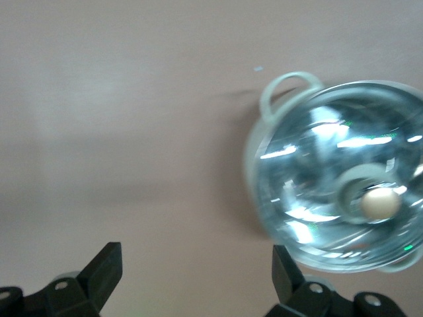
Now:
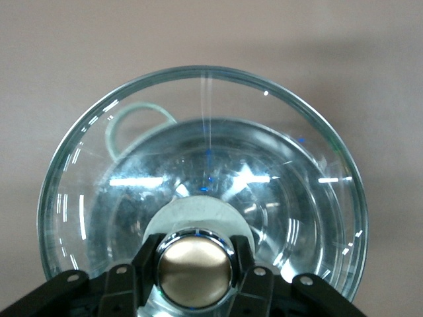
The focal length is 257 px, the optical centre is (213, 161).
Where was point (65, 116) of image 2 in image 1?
[186, 82]
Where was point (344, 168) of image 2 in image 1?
out of view
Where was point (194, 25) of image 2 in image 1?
out of view
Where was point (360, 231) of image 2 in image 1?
out of view
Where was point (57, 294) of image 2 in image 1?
on the gripper
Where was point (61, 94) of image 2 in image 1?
[182, 62]
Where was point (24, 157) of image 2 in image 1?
[155, 120]
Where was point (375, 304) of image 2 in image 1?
out of view
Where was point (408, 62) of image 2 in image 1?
out of view
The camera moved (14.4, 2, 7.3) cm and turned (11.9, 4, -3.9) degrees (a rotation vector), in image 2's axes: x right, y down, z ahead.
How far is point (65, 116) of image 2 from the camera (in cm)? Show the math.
In image 1: (186, 82)
Lens distortion: small
Corrected for the turn = (186, 82) rotated by (-11.9, -4, 3.9) degrees = (173, 135)
Parallax in x = 173 - 65 = 108 px
Pixels from centre = 173 - 213 = -40 px
Depth = (focal length * move right - pixels from centre * move ahead) / parallax = (257 * 14.4 - (-40) * 7.3) / 108 = (3700.8 - (-292)) / 108 = 3992.8 / 108 = 37.0 cm
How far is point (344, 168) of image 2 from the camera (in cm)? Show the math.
In image 1: out of view, so can't triangulate
Depth by eye: about 18.5 cm
